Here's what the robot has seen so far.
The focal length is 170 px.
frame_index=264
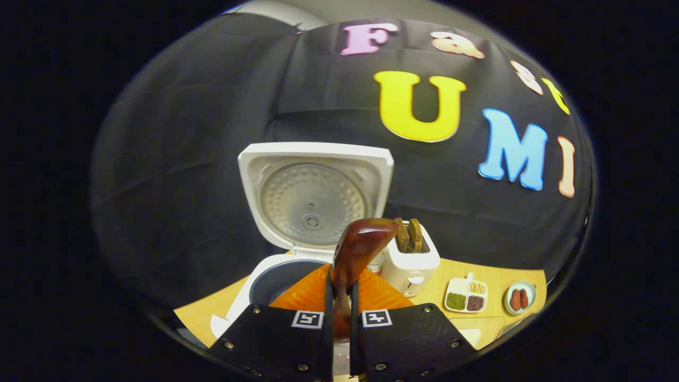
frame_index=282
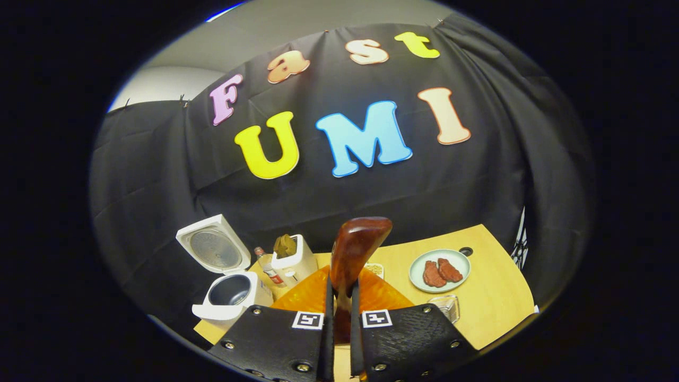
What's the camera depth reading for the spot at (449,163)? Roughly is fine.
Looking through the camera, the spot at (449,163) is about 0.60 meters away.

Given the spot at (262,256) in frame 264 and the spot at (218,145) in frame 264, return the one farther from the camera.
From the camera's viewpoint, the farther of the spot at (262,256) in frame 264 and the spot at (218,145) in frame 264 is the spot at (262,256) in frame 264.

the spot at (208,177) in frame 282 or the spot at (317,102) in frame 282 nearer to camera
Between the spot at (208,177) in frame 282 and the spot at (317,102) in frame 282, the one more in the foreground is the spot at (317,102) in frame 282.

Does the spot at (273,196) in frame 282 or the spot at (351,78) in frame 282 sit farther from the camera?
Of the pair the spot at (273,196) in frame 282 and the spot at (351,78) in frame 282, the one farther out is the spot at (273,196) in frame 282.

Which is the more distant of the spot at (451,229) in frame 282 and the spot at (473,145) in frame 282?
Comparing the spot at (451,229) in frame 282 with the spot at (473,145) in frame 282, the object at greater depth is the spot at (451,229) in frame 282.

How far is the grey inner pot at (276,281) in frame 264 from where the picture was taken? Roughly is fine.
The grey inner pot at (276,281) in frame 264 lies at roughly 0.27 meters from the camera.

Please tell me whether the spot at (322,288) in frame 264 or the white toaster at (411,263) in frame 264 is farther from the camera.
Of the spot at (322,288) in frame 264 and the white toaster at (411,263) in frame 264, the more remote from the camera is the white toaster at (411,263) in frame 264.

